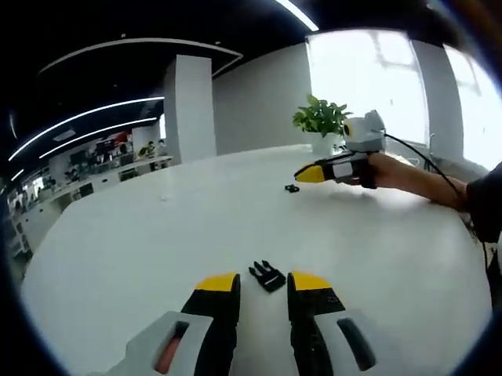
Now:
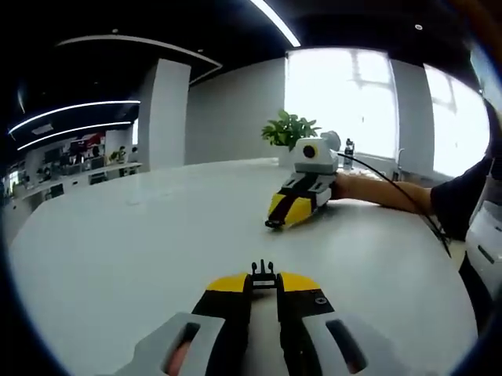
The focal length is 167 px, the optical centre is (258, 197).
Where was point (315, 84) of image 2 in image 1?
[340, 68]
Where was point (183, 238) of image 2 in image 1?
[223, 234]
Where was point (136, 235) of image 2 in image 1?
[172, 233]
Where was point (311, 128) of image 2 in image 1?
[342, 113]
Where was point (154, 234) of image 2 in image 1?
[191, 231]
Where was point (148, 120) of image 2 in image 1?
[175, 114]
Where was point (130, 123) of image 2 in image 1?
[156, 119]
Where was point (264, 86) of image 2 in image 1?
[289, 72]
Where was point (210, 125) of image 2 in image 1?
[239, 115]
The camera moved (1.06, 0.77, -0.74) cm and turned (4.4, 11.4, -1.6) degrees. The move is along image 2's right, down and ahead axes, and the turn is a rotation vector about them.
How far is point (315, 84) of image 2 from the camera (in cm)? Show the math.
In image 1: (340, 68)
Lens distortion: too large to triangulate
Depth ≈ 209.6 cm
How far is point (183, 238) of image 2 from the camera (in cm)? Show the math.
In image 1: (223, 234)
Lens distortion: too large to triangulate
Depth ≈ 19.6 cm
